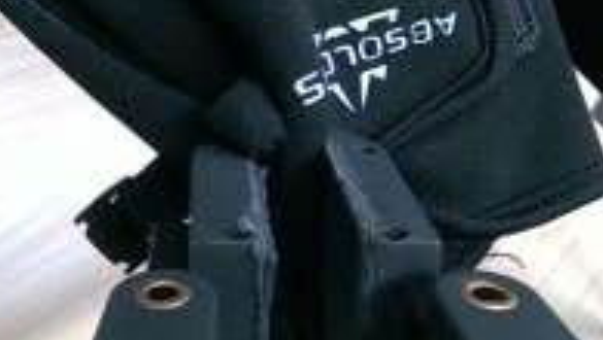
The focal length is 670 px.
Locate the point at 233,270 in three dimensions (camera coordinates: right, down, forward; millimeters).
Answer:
(-8, 12, 77)

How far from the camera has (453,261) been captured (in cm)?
12.0

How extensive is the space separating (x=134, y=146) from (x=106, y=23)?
20.9cm

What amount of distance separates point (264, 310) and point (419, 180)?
0.148 feet

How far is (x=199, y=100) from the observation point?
0.101 m

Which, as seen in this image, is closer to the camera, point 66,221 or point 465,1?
point 465,1

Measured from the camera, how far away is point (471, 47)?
0.118 metres

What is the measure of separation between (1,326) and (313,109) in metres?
0.179

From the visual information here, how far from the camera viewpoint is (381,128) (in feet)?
0.370

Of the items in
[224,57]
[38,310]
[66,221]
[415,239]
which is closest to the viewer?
[415,239]

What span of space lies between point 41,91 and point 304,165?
0.223m

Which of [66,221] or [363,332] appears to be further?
[66,221]

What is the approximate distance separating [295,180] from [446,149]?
0.033 m

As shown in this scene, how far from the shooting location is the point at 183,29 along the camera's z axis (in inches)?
3.79

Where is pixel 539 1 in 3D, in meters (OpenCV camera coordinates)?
(0.042, -0.030, 0.124)

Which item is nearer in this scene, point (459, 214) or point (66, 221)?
point (459, 214)

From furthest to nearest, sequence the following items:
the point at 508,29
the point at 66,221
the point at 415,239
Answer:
the point at 66,221 > the point at 508,29 > the point at 415,239

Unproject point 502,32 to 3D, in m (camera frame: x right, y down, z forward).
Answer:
(0.034, -0.024, 0.120)

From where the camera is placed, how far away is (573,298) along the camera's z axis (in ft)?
1.304

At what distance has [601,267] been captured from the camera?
0.426 m

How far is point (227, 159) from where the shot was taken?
96mm

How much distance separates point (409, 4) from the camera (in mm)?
111

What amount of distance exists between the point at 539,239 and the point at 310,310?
33.9 cm
